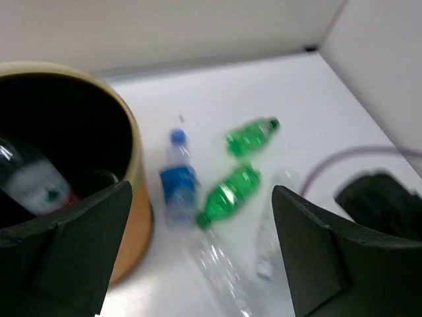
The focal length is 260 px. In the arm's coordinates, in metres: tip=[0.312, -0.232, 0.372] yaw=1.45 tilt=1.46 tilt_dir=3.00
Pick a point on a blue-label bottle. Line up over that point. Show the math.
Blue-label bottle: at (179, 181)
Spot straight below the gripper: (171, 281)
Gap right in the image ≈ -0.005 m, after correcting for the viewing angle (in raw pixels, the point is right of the landing spot)
Gap up in the image ≈ 0.154 m
Image right, in the arm's axes = (cos(yaw), sin(yaw)) = (cos(1.45), sin(1.45)) = (0.121, 0.993)
Image up, in the arm's axes = (-sin(yaw), cos(yaw)) = (-0.993, 0.121)
Move = gap right × image right + gap up × image up = -0.005 × (0.121, 0.993) + 0.154 × (-0.993, 0.121) = (-0.154, 0.014) m
Target = tip + move = (0.312, -0.232) + (-0.154, 0.014) = (0.158, -0.218) m
Length of the move = √((-0.154)² + 0.014²) = 0.155 m
Lined up before the move (within 0.02 m)? 0.155 ≥ 0.02, so no
